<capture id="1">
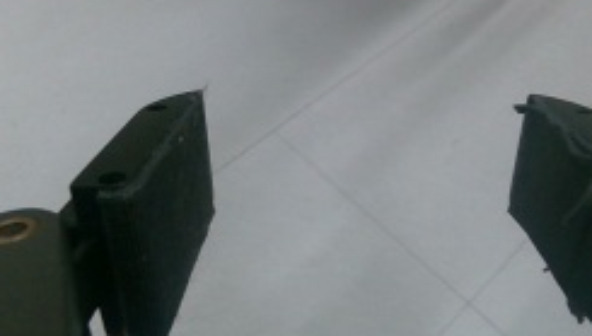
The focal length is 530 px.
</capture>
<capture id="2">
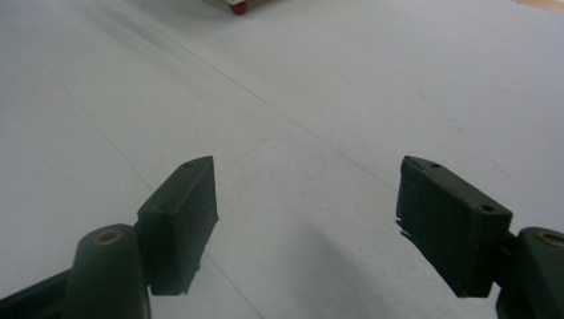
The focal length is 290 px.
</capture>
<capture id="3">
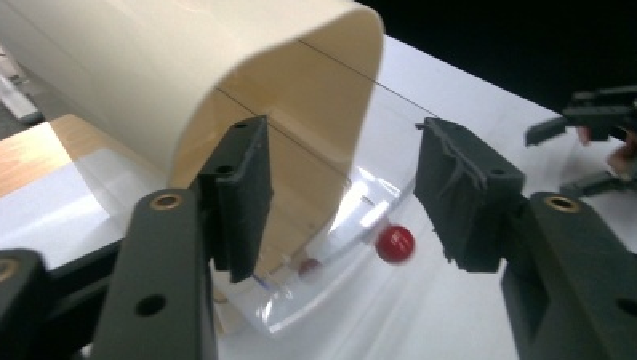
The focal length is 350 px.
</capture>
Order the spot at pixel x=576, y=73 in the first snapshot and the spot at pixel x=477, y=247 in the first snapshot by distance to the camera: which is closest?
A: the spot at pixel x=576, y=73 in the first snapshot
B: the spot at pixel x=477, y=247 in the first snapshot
B
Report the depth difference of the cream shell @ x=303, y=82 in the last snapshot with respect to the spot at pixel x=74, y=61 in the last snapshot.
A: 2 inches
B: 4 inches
B
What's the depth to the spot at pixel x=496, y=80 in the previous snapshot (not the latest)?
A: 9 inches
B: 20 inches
A
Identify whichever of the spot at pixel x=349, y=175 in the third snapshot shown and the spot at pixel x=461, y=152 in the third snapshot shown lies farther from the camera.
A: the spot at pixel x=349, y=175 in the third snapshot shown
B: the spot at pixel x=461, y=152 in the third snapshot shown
A
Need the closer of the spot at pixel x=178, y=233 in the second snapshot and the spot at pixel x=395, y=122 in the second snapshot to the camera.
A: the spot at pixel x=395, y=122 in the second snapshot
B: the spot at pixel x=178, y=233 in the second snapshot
B
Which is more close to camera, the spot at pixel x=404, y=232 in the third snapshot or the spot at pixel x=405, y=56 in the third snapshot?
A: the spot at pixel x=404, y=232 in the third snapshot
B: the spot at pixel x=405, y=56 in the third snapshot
A
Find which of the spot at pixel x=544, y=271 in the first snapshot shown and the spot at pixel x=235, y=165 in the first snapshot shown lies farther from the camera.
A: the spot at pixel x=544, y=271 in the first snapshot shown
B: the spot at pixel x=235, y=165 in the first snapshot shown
B
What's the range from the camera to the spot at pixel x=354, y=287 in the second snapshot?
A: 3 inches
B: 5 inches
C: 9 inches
B
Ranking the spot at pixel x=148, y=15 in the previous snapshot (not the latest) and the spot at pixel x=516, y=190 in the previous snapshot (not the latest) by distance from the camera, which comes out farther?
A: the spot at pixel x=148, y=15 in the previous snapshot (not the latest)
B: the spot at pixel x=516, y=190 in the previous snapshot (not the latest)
A
